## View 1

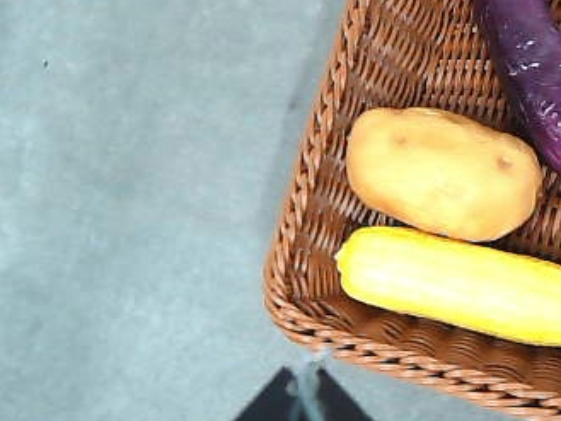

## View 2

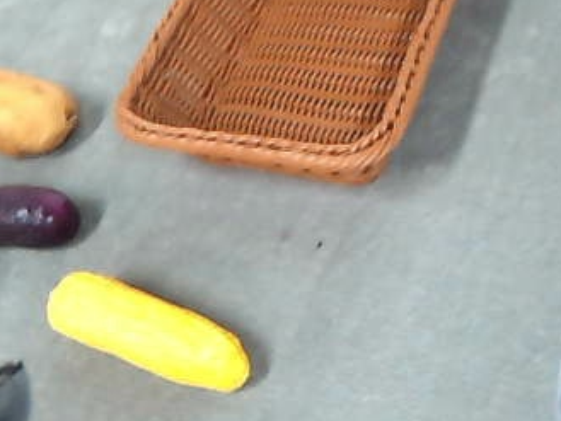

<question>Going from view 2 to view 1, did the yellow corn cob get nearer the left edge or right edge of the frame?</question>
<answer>right edge</answer>
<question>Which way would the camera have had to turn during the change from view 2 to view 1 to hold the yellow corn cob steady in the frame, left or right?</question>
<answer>right</answer>
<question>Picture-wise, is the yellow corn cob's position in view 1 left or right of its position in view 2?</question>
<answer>right</answer>
